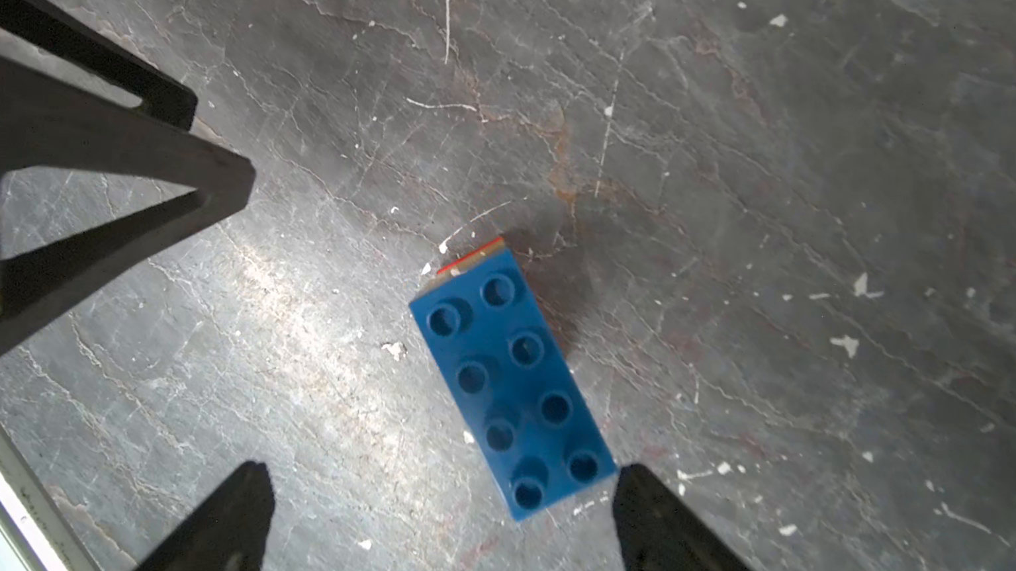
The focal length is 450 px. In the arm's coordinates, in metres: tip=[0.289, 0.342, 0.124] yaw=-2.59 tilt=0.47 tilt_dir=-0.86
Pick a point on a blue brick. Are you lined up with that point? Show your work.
Blue brick: at (482, 325)
Going straight down, the gripper lands at: (460, 428)
Error right in the picture ≈ 0.006 m
Error up in the picture ≈ 0.027 m
Picture right, in the arm's axes = (cos(yaw), sin(yaw)) = (cos(-2.59), sin(-2.59)) = (-0.852, -0.524)
Picture up, in the arm's axes = (-sin(yaw), cos(yaw)) = (0.524, -0.852)
Move = error right × picture right + error up × picture up = 0.006 × (-0.852, -0.524) + 0.027 × (0.524, -0.852) = (0.009, -0.026) m
Goal = tip + move = (0.289, 0.342) + (0.009, -0.026) = (0.298, 0.316) m
Distance to move = √(0.009² + (-0.026)²) = 0.028 m
Lined up (within 0.02 m)? 0.028 ≥ 0.02, so no
